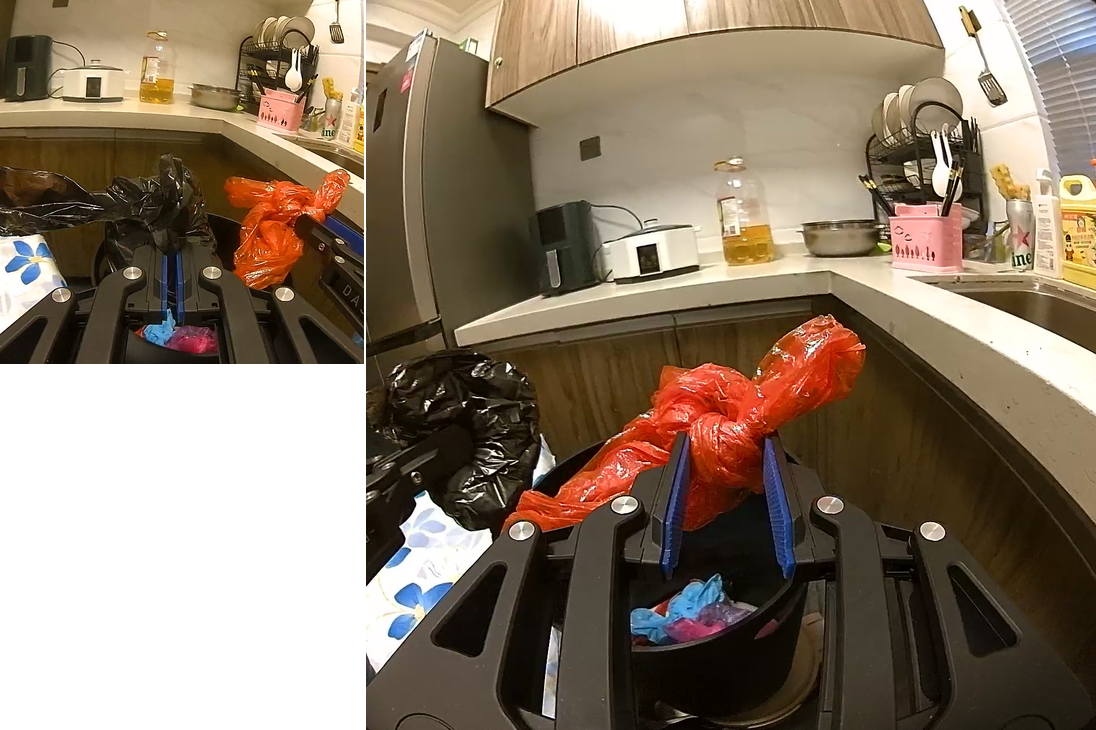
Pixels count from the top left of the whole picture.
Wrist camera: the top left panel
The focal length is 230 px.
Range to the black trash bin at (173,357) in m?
0.142 m

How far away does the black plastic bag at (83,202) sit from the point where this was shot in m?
0.111 m

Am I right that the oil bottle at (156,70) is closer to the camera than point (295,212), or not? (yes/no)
no

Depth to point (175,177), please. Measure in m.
0.112 m

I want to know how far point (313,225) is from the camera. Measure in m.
0.153 m

